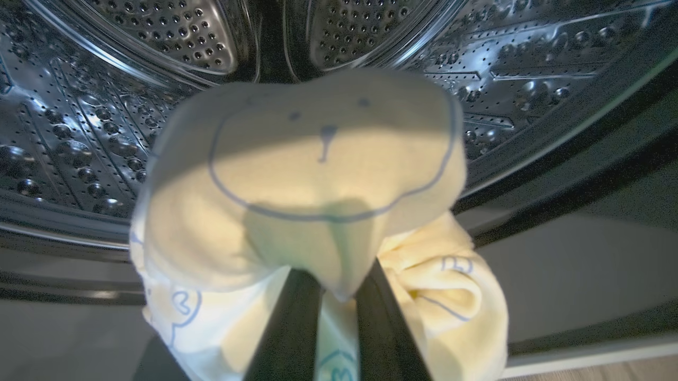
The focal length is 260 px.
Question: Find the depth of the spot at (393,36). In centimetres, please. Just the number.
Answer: 28.2

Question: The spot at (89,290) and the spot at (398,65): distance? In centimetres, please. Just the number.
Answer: 31.5

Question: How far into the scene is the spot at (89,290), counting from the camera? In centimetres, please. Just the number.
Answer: 12.3

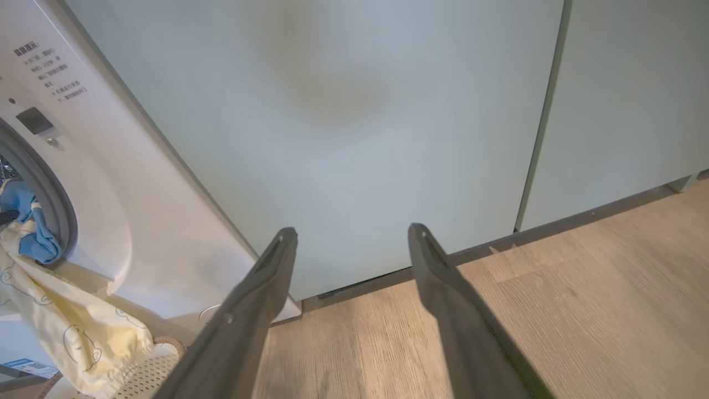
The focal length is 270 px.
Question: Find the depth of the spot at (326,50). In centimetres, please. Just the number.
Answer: 23.5

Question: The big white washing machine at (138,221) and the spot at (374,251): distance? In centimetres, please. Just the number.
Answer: 32.1

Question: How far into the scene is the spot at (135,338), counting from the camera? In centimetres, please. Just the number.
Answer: 44.8

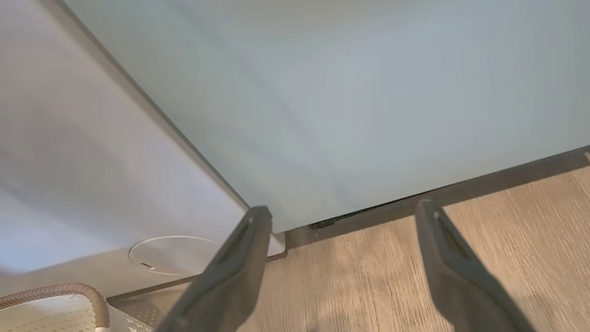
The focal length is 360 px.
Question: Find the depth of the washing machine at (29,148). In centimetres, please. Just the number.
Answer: 28.2

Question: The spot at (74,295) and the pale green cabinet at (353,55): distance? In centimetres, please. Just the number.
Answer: 38.6

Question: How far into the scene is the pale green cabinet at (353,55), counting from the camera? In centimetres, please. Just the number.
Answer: 23.2

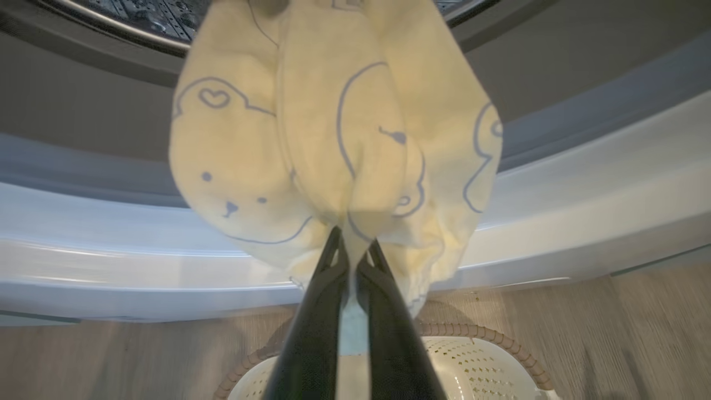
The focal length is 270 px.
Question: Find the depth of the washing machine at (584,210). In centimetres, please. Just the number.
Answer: 12.8

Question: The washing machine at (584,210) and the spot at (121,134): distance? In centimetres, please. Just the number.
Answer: 19.4

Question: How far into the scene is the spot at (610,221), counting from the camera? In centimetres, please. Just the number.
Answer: 12.4

